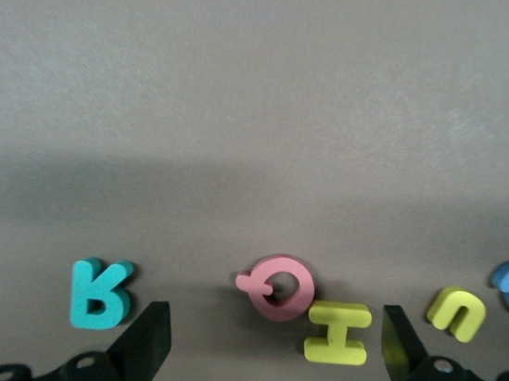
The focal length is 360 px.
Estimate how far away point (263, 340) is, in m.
0.19
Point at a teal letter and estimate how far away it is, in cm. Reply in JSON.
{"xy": [94, 286], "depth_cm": 17.2}
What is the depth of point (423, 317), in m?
0.19
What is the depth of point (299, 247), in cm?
18.2
